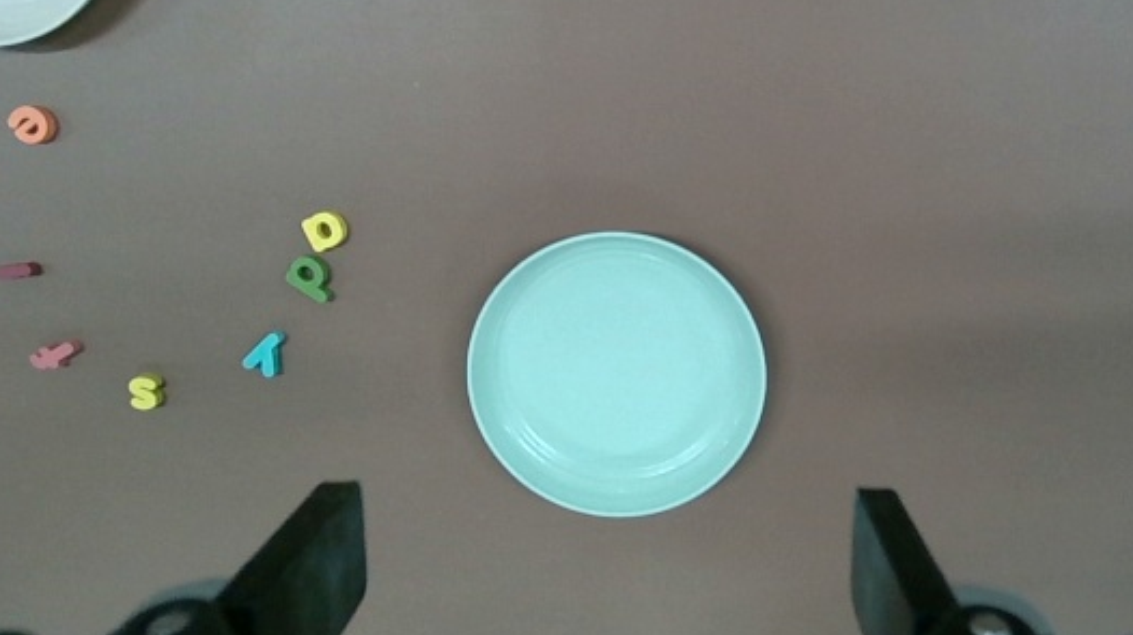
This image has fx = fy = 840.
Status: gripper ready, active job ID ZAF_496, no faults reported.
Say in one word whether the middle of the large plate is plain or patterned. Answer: Plain
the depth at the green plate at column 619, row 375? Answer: Approximately 572 millimeters.
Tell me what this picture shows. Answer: A pale turquoise plate lies on a brownish-grey surface between two dark gripper fingers, with several small colourful letters off to the left.
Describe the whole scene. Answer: A brownish-grey surface is seen from above, with a round pale turquoise plate near the middle and part of another pale plate in the top left corner. Small letter-shaped pieces in orange, yellow, green, blue and pinkish red are scattered on the left side. Two dark gripper fingers reach in from the bottom edge, and the right side is empty.
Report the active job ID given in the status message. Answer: The active job ID is ZAF_496.
